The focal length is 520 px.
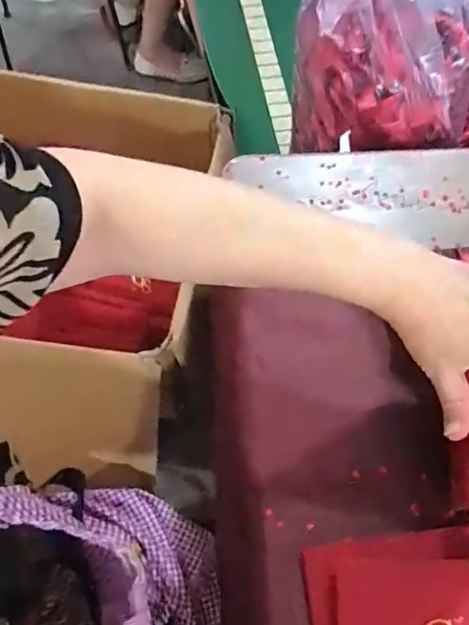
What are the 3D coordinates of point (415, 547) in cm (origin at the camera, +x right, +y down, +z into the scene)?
(12.6, 16.4, 34.2)

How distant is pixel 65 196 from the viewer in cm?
29.5

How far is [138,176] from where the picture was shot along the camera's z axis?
341 mm

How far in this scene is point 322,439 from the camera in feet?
1.329

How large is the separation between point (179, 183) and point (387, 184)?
26.2 centimetres

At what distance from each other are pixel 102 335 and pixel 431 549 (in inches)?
18.67

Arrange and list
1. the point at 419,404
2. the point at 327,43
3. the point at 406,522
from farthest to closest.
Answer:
the point at 327,43 → the point at 419,404 → the point at 406,522

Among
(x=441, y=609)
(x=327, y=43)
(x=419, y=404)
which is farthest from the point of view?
(x=327, y=43)

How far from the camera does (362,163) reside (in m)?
0.542

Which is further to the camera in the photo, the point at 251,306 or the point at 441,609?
the point at 251,306

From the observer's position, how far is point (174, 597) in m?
0.503

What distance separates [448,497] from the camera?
14.87 inches

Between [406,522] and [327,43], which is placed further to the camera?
[327,43]

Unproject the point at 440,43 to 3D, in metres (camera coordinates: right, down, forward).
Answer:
(0.242, -0.308, 0.637)

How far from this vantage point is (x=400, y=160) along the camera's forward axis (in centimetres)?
53.9

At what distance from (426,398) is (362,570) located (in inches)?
5.89

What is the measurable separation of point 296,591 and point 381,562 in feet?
0.217

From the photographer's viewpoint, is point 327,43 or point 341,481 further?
point 327,43

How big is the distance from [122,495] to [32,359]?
0.546 ft

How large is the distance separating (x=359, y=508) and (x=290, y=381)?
113 mm

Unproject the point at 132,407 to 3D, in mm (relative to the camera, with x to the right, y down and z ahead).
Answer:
(-104, 101, 539)

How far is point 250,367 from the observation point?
1.385 ft

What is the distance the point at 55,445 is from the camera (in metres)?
0.542
